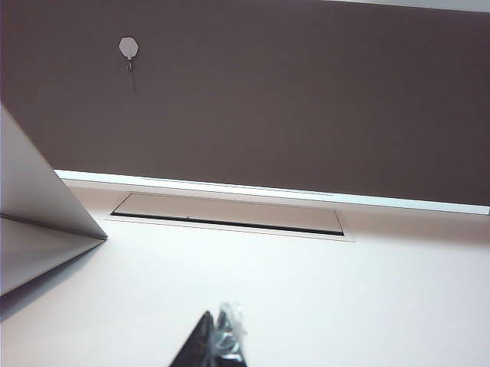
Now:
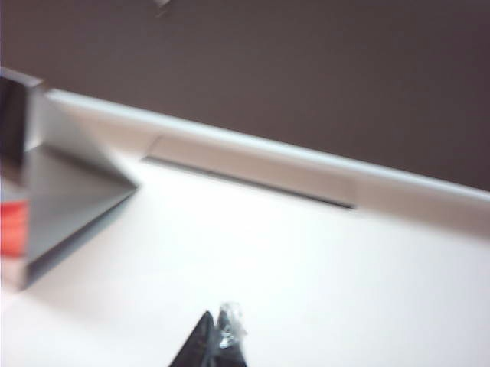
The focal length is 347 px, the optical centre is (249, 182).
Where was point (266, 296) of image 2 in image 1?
[262, 326]
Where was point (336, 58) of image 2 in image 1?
[295, 91]
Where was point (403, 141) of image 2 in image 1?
[377, 164]
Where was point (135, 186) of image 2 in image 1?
[101, 237]
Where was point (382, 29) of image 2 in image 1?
[332, 58]
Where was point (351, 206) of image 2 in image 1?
[340, 232]
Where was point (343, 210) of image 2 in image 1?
[331, 237]
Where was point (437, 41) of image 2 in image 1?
[384, 62]
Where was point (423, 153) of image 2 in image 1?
[399, 174]
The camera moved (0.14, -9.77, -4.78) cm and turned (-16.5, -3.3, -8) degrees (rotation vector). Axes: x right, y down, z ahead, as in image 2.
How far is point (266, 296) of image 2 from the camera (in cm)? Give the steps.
Same point in image 1: (262, 326)
Lens distortion: small
Corrected for the turn = (262, 326) rotated by (16.5, 3.3, 8) degrees = (268, 221)
Shift in y = 221 - 296 = -75 px
Pixels from centre = 221 - 182 = 39 px
Depth = (focal length · move down - pixels from centre · move ahead) / shift = (347 · (-9.77) - 39 · (-4.78)) / (-75) = (-3390.19 - (-186.42)) / (-75) = -3203.77 / (-75) = 42.7 cm
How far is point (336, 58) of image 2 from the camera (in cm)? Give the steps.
Same point in image 1: (295, 91)
Lens distortion: small
Corrected for the turn = (295, 91) rotated by (16.5, 3.3, 8) degrees = (344, -19)
Shift in y = -19 - 58 = -77 px
Pixels from centre = -19 - 182 = -201 px
Depth = (focal length · move down - pixels from centre · move ahead) / shift = (347 · (-9.77) - (-201) · (-4.78)) / (-77) = (-3390.19 - 960.78) / (-77) = -4350.97 / (-77) = 56.5 cm
